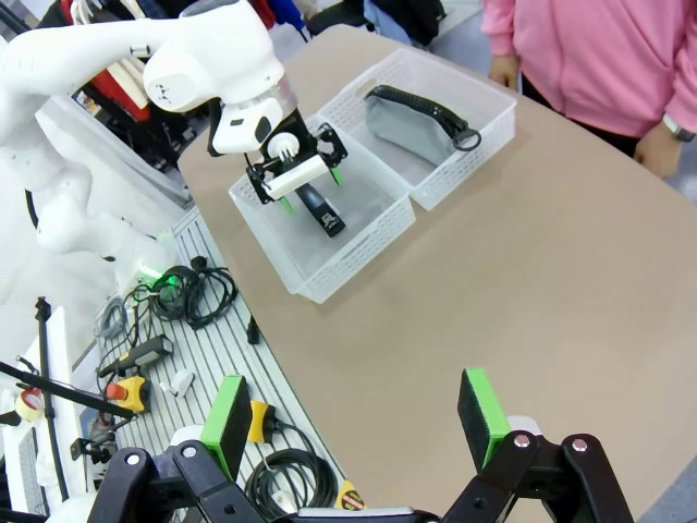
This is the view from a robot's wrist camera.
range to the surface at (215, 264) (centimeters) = 94
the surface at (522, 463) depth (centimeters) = 8
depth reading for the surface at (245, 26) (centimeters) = 37
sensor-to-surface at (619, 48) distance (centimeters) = 43
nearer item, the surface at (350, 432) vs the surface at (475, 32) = surface at (350, 432)
